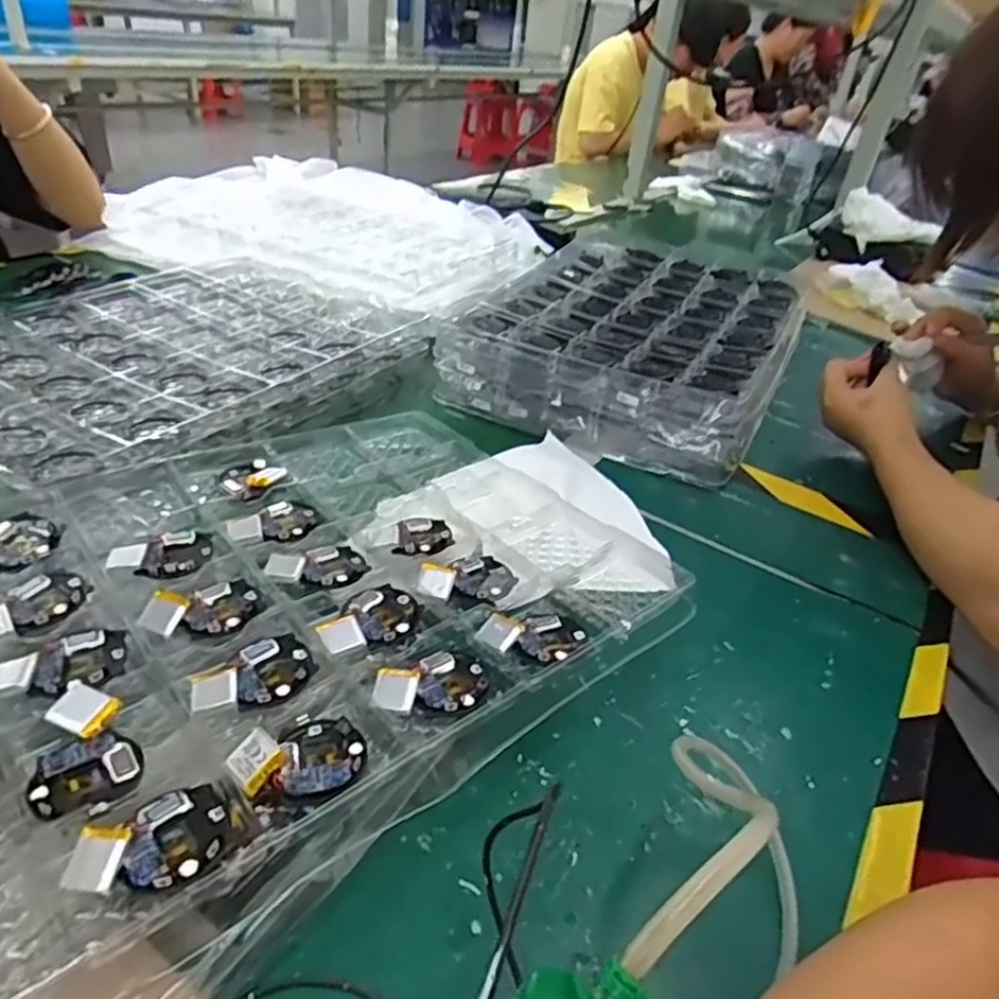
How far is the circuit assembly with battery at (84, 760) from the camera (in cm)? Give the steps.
Edges: (76, 681), (76, 810)
Physical size: about 5.6 cm
Apparent size = 810 - 681 = 129 px
Focal length: about 720 px
Depth = focal length * physical size / apparent size = 720 * 5.6 / 129 = 31.3 cm
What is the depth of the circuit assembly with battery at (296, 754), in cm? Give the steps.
Edges: (229, 776), (367, 747)
Physical size: about 6.2 cm
Apparent size = sqrt((367 - 229)^2 + (776 - 747)^2) = 141 px
Depth = focal length * physical size / apparent size = 720 * 6.2 / 141 = 31.7 cm
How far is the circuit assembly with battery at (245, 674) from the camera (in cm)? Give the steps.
Edges: (190, 706), (311, 653)
Physical size: about 6.5 cm
Apparent size = sqrt((311 - 190)^2 + (706 - 653)^2) = 132 px
Depth = focal length * physical size / apparent size = 720 * 6.5 / 132 = 35.5 cm
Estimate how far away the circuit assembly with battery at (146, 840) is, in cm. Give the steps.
Edges: (61, 887), (242, 808)
Physical size: about 7.7 cm
Apparent size = sqrt((242 - 61)^2 + (887 - 808)^2) = 197 px
Depth = focal length * physical size / apparent size = 720 * 7.7 / 197 = 28.1 cm
